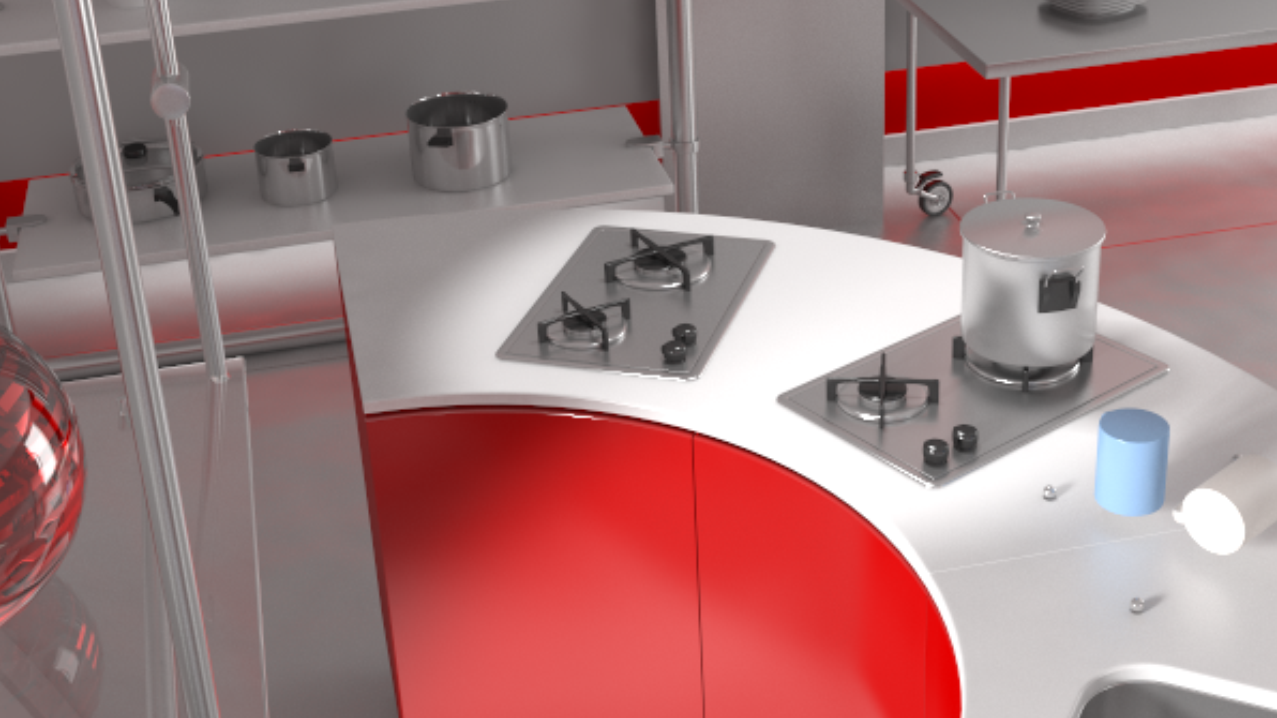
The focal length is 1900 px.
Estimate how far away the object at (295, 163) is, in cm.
442.0
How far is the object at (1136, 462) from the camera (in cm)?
223.1
